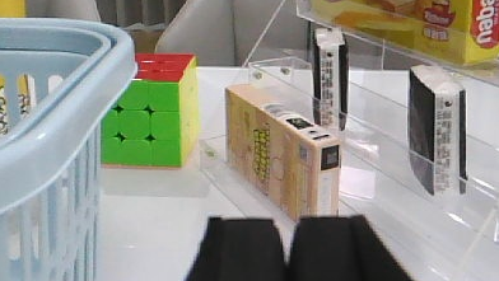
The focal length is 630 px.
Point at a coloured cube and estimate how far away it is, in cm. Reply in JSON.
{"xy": [150, 127], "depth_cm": 59.7}
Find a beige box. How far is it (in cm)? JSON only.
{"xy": [284, 154], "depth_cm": 49.8}
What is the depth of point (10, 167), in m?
0.212
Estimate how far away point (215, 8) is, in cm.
107.0
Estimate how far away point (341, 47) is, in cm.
49.3
